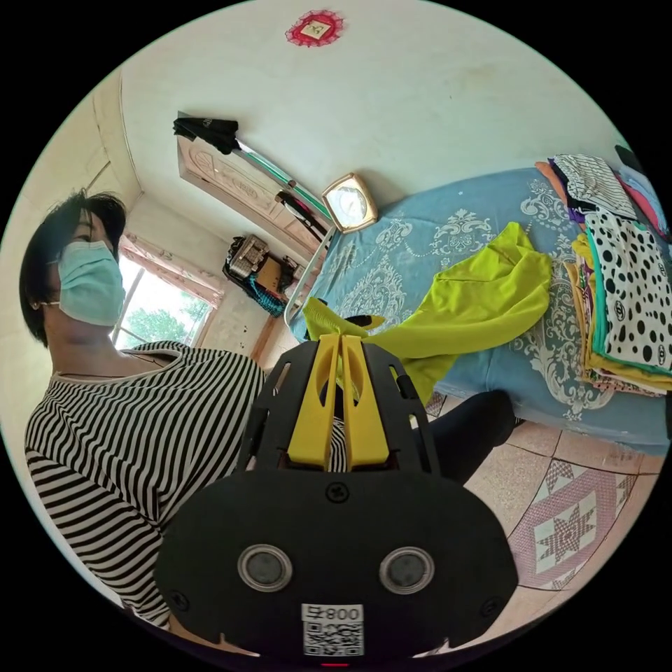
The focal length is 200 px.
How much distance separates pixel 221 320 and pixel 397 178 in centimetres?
307.1

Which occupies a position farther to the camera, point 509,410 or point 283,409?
point 509,410

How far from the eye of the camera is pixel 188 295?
255.8 centimetres

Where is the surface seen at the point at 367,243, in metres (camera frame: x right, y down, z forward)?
(0.166, -0.567, 1.045)

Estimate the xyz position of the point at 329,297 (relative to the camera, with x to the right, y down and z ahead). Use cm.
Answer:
(-5.1, -25.0, 109.6)

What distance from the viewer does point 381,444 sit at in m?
0.062

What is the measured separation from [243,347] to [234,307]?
69.4 cm

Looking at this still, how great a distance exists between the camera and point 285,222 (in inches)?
69.96

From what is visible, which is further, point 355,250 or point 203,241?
point 203,241

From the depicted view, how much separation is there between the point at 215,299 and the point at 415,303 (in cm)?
300.1

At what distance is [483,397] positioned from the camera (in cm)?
35.4

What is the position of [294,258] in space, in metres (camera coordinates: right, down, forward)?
(-0.577, -1.089, 2.408)

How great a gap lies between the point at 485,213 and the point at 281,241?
2.117 metres

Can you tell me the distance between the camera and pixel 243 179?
1190mm

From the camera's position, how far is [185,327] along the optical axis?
2697mm

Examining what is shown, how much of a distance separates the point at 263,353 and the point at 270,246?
1.821 metres

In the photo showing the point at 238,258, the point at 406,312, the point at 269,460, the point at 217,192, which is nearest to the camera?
the point at 269,460

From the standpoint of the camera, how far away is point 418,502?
41 mm

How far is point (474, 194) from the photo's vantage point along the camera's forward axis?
575 mm

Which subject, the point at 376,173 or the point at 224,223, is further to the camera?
the point at 224,223

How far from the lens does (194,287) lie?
7.864 feet

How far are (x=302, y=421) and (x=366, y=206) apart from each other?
1.305m

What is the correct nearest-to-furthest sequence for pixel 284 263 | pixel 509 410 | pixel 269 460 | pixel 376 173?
1. pixel 269 460
2. pixel 509 410
3. pixel 376 173
4. pixel 284 263
